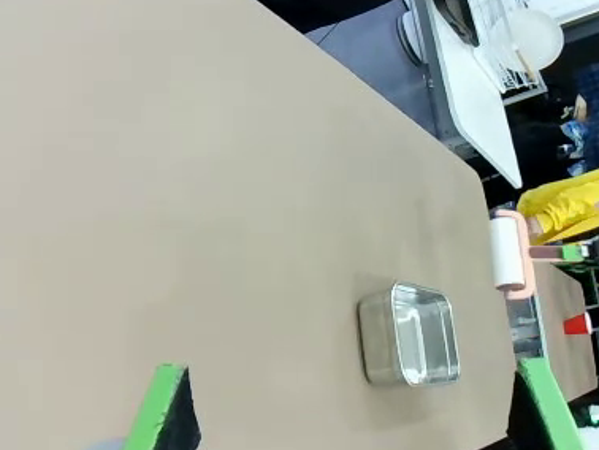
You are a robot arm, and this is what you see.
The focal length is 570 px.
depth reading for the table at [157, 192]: 473 millimeters
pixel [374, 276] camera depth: 743 millimeters
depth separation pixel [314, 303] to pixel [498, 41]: 1271 millimeters
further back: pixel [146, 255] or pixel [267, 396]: pixel [267, 396]
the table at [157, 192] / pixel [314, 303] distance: 228 millimeters
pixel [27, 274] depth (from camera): 354 millimeters
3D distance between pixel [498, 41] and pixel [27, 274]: 1899 millimeters
